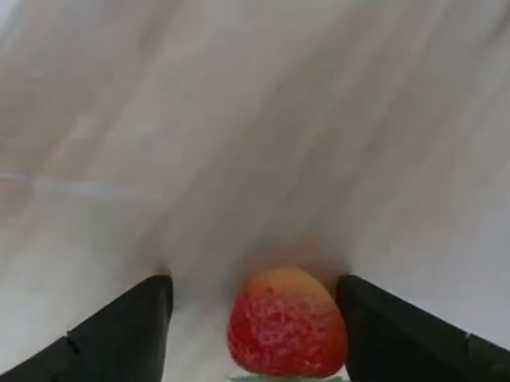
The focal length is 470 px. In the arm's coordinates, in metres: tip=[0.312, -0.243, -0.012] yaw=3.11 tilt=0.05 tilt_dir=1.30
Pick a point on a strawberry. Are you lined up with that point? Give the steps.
Strawberry: pixel (288, 324)
Going straight down, the gripper lands at: (252, 300)
Error right in the image ≈ 0.006 m
Error up in the image ≈ 0.005 m (as if seen from straight overhead; perspective puts the point's pixel below the landing spot)
Image right, in the arm's axes = (cos(yaw), sin(yaw)) = (cos(3.11), sin(3.11)) = (-1.000, 0.032)
Image up, in the arm's axes = (-sin(yaw), cos(yaw)) = (-0.032, -1.000)
Move = error right × image right + error up × image up = 0.006 × (-1.000, 0.032) + 0.005 × (-0.032, -1.000) = (-0.006, -0.005) m
New position = tip + move = (0.312, -0.243) + (-0.006, -0.005) = (0.306, -0.248) m
Length of the move = √((-0.006)² + (-0.005)²) = 0.008 m
Lined up (within 0.02 m)? 0.008 < 0.02, so yes
